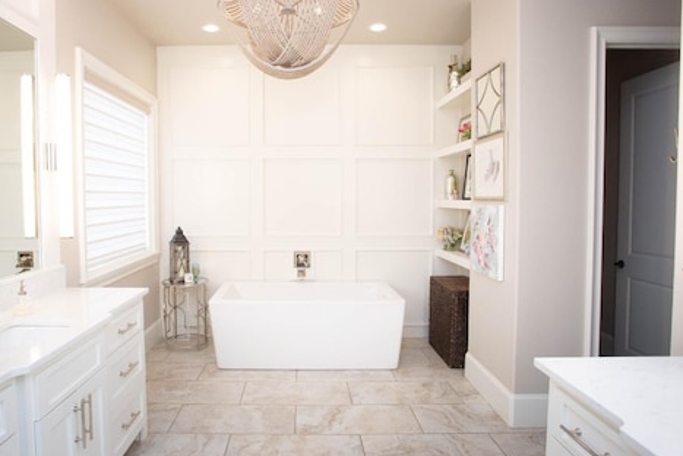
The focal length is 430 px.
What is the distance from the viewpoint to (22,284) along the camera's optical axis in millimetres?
1805

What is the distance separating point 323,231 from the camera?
13.6 feet

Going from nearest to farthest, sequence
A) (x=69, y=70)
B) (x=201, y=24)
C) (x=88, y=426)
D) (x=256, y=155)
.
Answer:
1. (x=88, y=426)
2. (x=69, y=70)
3. (x=201, y=24)
4. (x=256, y=155)

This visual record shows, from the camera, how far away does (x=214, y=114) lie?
3.98m

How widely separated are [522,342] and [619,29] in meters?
1.89

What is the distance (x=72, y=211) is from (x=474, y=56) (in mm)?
2860

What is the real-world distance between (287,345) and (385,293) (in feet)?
3.19

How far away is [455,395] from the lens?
3.09m

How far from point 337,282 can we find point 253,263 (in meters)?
0.82

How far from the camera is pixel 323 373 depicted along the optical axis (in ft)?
11.1

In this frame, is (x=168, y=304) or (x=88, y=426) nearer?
(x=88, y=426)

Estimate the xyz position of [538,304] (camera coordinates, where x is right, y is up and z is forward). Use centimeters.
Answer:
(114, -45, 269)

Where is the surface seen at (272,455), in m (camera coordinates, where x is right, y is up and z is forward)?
(-0.37, -1.21, 2.28)

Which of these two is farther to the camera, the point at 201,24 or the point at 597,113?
the point at 201,24

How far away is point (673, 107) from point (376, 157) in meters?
2.14

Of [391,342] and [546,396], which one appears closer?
[546,396]

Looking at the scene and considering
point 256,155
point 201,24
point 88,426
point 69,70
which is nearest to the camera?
point 88,426

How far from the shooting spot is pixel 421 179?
4219mm

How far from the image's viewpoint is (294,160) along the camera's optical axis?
408cm

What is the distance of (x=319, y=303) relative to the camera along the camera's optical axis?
3372 mm

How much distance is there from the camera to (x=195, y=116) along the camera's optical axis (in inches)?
156

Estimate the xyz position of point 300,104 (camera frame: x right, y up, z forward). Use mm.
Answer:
(-403, 1174, 4049)

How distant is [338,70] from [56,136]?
103 inches
